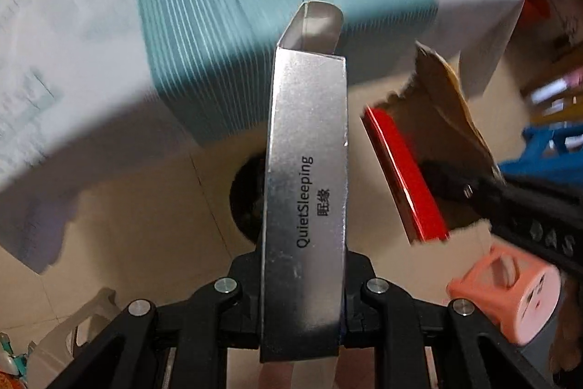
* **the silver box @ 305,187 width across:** 2.3 cm
